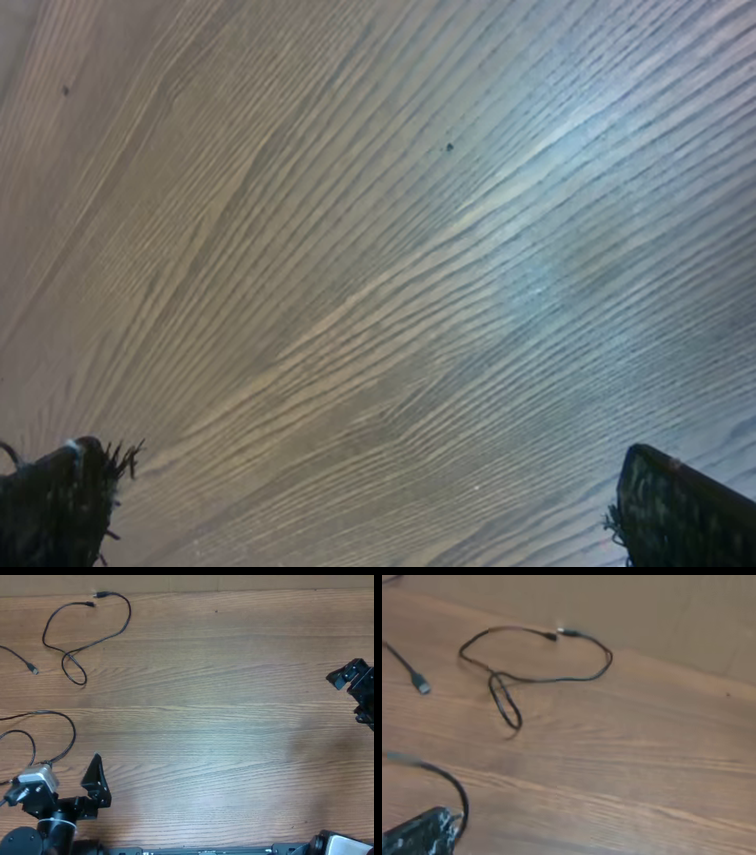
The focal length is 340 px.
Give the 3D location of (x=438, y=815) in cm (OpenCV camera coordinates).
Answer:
(-3.3, 2.6, 9.5)

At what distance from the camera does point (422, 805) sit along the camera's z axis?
0.399 metres

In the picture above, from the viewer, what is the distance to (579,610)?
0.683 m

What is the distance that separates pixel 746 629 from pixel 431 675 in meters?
0.583

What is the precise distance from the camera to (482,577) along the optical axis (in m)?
0.676

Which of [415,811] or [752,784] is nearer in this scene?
[415,811]

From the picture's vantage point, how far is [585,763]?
0.477 meters

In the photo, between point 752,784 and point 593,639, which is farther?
point 593,639

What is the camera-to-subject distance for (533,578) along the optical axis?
0.660 metres

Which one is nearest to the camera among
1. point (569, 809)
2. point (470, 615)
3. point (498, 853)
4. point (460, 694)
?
point (498, 853)

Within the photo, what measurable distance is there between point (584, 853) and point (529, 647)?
39.6 centimetres

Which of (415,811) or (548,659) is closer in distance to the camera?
(415,811)

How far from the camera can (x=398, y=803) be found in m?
0.396

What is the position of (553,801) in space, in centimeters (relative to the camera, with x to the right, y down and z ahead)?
(-1.7, 10.5, 42.6)

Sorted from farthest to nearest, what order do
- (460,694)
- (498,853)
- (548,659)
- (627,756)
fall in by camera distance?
(548,659) → (460,694) → (627,756) → (498,853)

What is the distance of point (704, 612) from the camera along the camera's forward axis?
0.639m

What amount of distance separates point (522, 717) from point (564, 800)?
0.149 m

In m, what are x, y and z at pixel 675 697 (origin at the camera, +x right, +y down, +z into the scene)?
(0.201, -0.033, 0.626)

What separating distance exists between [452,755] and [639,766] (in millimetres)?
247

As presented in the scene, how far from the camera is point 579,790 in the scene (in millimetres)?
443

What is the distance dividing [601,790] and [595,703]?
6.67 inches

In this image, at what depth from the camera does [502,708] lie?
1.728ft

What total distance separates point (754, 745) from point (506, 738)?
419 mm
